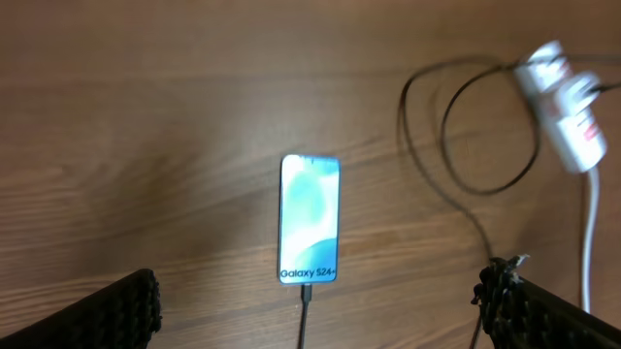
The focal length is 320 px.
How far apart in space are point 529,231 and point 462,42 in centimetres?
31.4

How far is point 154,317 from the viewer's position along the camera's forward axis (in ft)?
0.313

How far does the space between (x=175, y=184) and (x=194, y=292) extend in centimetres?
12.9

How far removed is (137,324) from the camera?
8.6 centimetres

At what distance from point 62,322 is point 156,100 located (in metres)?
0.341

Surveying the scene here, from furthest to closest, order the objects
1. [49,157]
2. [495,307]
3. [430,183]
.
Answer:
[430,183]
[49,157]
[495,307]

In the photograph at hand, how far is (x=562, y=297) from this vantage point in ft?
1.705

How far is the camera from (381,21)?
1.411 ft

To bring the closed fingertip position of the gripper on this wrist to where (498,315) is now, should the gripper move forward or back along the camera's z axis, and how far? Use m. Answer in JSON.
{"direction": "back", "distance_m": 0.017}

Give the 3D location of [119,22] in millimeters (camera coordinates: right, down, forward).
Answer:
(-214, -170, 348)

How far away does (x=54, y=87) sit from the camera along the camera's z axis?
333 mm

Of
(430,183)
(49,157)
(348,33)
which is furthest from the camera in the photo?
(430,183)

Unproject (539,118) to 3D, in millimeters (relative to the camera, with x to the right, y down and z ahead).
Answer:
(365, -90, 501)

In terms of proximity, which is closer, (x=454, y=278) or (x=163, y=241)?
(x=163, y=241)

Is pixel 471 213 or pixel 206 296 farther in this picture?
pixel 471 213

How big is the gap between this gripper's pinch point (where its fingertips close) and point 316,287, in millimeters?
333

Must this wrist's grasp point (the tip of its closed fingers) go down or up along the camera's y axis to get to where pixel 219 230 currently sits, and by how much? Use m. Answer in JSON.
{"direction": "down", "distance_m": 0.032}

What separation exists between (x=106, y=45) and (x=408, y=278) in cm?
47.5

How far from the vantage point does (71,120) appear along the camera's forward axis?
33.7cm

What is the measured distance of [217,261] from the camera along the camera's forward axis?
1.235 ft

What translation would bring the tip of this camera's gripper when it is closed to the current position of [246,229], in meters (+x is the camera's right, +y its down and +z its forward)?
(-0.078, 0.033, 0.290)

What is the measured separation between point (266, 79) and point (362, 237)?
23.9cm

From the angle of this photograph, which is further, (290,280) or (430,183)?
(430,183)

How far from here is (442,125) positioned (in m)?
0.456

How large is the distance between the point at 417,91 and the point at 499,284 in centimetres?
40.6

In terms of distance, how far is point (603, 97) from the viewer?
53.7 centimetres

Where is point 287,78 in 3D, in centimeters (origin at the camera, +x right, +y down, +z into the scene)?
(-3.0, -12.2, 39.7)
